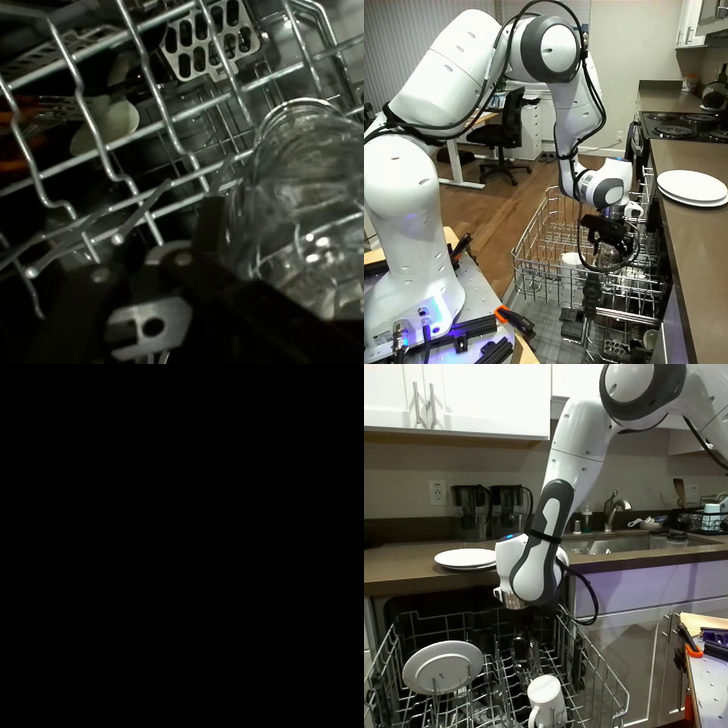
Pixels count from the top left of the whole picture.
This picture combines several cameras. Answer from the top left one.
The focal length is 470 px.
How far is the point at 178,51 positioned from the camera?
0.45 m

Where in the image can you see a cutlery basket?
(212, 34)

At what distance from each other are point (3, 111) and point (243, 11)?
0.796ft

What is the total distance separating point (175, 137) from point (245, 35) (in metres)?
0.23

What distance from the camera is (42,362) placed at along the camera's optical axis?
8.8cm

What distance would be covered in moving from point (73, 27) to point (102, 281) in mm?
307

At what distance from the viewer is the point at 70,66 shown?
272mm

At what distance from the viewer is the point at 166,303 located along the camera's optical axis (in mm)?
114

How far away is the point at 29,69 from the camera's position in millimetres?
415

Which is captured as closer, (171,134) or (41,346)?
(41,346)

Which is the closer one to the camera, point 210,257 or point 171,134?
point 210,257

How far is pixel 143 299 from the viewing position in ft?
0.37

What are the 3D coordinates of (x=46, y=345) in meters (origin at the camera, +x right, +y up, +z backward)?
(-0.024, -0.030, -0.092)

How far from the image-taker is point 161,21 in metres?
0.26

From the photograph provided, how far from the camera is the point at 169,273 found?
113 mm

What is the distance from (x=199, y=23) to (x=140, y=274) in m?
0.36

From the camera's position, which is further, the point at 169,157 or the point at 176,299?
the point at 169,157

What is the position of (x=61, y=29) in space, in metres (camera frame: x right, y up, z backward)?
(-0.089, 0.116, -0.369)

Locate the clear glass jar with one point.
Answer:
[346,193]
